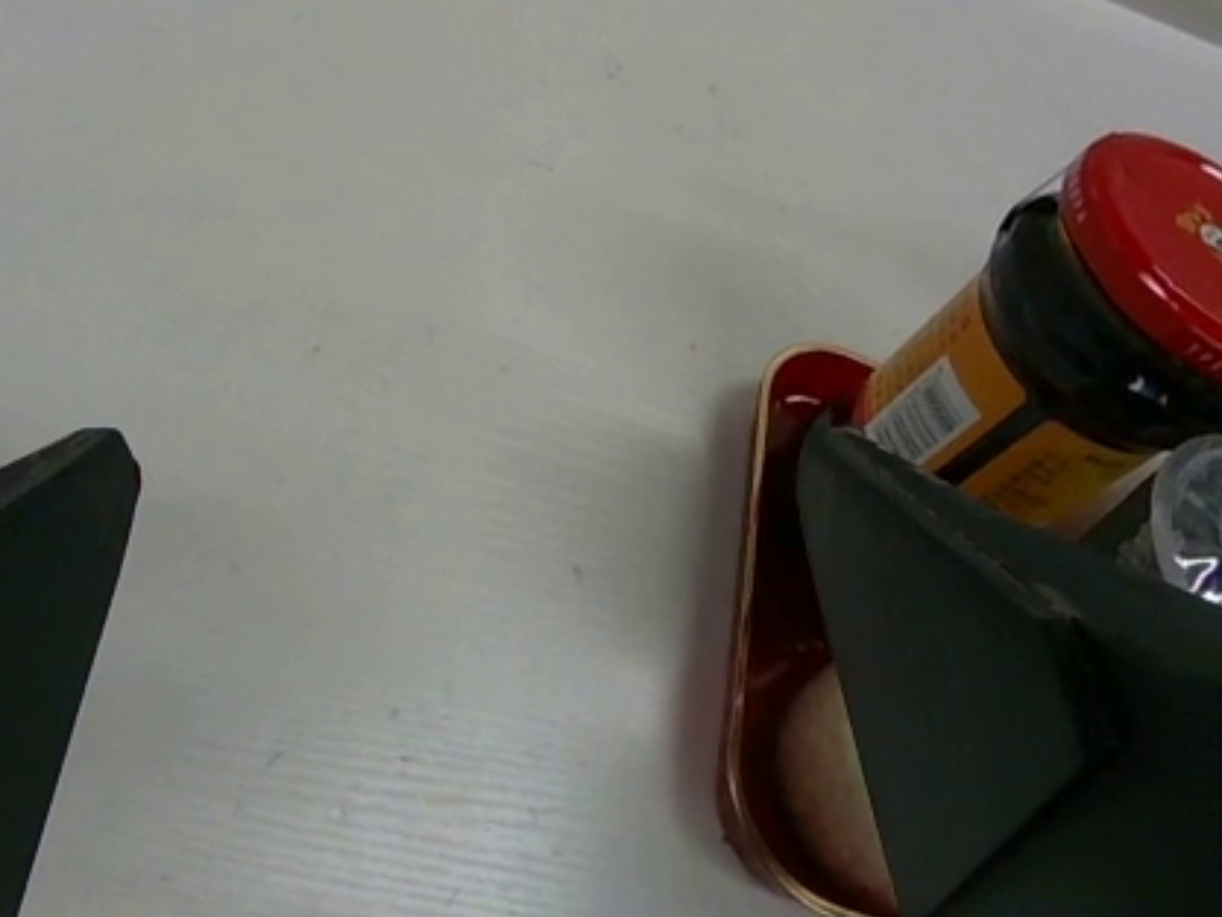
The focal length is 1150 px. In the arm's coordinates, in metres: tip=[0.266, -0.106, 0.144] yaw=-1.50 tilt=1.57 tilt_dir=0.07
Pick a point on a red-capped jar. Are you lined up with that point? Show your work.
Red-capped jar: pixel (1194, 268)
Spot straight below the gripper: (255, 773)
Offset right in the picture ≈ 0.153 m
Offset up in the picture ≈ 0.075 m
Picture right, in the arm's axes = (cos(yaw), sin(yaw)) = (cos(-1.50), sin(-1.50)) = (0.071, -0.997)
Picture up, in the arm's axes = (-sin(yaw), cos(yaw)) = (0.997, 0.071)
Move = offset right × picture right + offset up × picture up = 0.153 × (0.071, -0.997) + 0.075 × (0.997, 0.071) = (0.086, -0.147) m
Goal = tip + move = (0.266, -0.106) + (0.086, -0.147) = (0.352, -0.253) m
Length of the move = √(0.086² + (-0.147)²) = 0.170 m
Lined up (within 0.02 m)? 0.170 ≥ 0.02, so no
